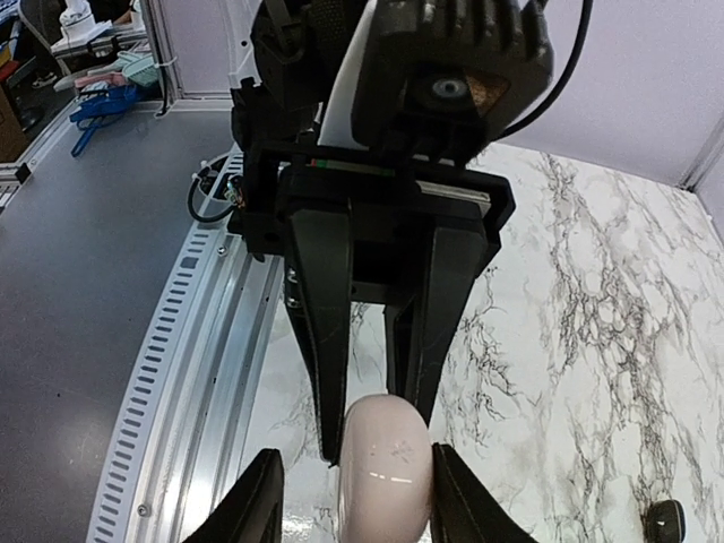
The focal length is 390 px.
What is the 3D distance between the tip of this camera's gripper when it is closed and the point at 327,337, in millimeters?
38

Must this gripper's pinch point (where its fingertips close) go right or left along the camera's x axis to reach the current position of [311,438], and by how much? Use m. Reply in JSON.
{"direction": "left", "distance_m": 0.035}

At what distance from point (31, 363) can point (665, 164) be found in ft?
3.482

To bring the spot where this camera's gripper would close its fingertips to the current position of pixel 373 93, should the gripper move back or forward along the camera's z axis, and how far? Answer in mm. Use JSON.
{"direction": "back", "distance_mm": 17}

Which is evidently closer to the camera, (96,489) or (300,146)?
(300,146)

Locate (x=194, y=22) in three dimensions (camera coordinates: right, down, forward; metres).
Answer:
(-0.252, -0.392, 0.499)

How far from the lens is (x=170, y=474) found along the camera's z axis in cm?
27.4

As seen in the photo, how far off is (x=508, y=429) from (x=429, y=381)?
0.252 metres

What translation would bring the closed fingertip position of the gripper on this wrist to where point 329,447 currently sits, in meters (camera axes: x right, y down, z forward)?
(-0.008, 0.001, 0.013)

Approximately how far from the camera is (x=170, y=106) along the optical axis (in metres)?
0.592

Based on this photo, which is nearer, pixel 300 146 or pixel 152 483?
pixel 300 146

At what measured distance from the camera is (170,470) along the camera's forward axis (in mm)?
276

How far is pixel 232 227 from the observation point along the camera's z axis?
1.379 feet

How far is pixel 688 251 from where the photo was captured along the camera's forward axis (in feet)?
1.476

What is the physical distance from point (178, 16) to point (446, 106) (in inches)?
24.68

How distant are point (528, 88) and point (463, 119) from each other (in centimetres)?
1.9

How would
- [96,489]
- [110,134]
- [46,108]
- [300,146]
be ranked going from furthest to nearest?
[46,108] > [110,134] > [96,489] > [300,146]

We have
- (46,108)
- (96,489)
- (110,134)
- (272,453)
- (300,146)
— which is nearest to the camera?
(272,453)

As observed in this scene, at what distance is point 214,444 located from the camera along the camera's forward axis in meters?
0.294

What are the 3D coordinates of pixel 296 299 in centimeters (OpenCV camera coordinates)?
(-2.2, 1.2, 15.4)

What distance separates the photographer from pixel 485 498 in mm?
67

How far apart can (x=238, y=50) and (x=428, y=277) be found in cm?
32.5

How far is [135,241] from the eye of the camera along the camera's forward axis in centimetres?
41.8

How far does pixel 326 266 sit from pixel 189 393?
0.270 meters

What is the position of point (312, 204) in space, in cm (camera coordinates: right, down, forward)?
(-1.2, -2.0, 12.0)

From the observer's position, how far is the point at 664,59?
42.9 centimetres

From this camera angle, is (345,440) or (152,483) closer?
(345,440)
